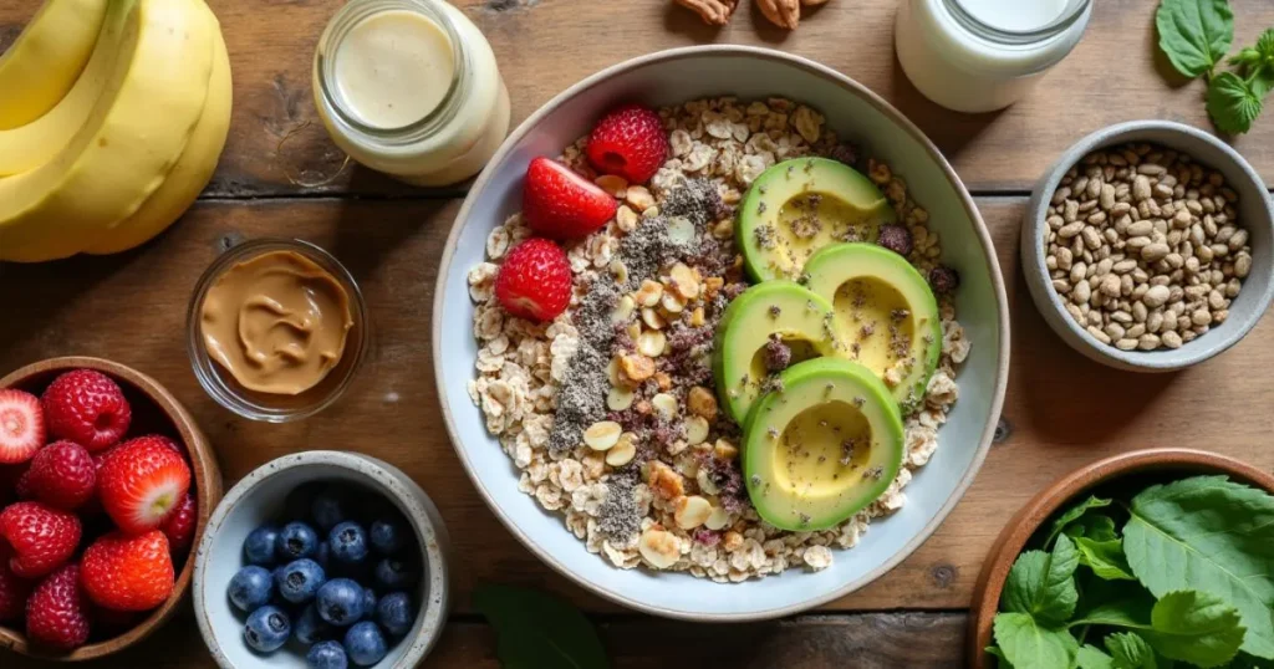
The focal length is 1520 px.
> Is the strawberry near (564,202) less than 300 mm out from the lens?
No
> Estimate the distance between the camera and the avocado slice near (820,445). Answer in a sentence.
It's roughly 541 mm from the lens.
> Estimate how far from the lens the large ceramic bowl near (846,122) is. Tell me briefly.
About 555 mm from the camera.
